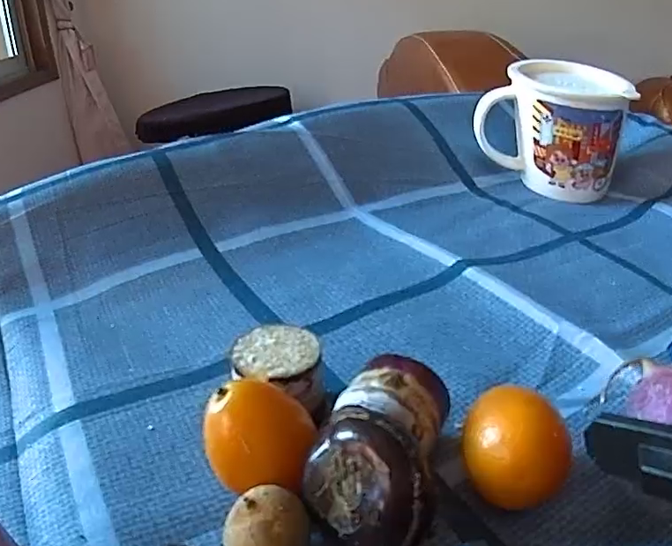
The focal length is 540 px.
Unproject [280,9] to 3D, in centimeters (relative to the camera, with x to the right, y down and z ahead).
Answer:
(-22.5, -118.1, 216.9)

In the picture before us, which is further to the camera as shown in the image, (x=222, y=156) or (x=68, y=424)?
(x=222, y=156)

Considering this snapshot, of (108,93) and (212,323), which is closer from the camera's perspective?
(212,323)

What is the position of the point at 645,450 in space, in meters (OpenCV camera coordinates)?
(0.079, 0.040, 0.115)

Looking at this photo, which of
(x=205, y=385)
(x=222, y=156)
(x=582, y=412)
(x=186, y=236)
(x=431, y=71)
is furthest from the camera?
(x=431, y=71)

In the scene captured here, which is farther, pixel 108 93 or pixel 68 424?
pixel 108 93

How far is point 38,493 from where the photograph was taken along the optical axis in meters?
0.17

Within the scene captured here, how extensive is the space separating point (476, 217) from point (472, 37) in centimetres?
123.3

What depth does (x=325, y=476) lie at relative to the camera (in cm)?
13.7

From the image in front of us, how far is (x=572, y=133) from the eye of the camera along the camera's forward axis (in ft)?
1.17

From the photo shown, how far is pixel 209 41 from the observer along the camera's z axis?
222.4cm

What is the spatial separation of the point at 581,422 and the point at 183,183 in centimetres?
27.9

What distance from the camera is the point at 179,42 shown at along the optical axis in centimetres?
221.7

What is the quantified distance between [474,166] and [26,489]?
1.237 feet

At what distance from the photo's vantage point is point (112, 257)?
12.00 inches

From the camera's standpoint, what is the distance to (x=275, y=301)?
0.27 meters

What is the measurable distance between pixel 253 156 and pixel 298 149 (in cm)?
3.3

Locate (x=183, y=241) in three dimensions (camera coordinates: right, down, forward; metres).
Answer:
(-0.091, -0.022, 0.321)

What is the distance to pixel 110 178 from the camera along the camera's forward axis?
1.110 feet

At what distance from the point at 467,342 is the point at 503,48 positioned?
133.1 centimetres

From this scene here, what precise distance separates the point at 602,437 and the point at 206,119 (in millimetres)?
1935

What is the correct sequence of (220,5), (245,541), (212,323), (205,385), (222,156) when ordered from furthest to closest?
(220,5) → (222,156) → (212,323) → (205,385) → (245,541)

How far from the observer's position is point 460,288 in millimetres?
269
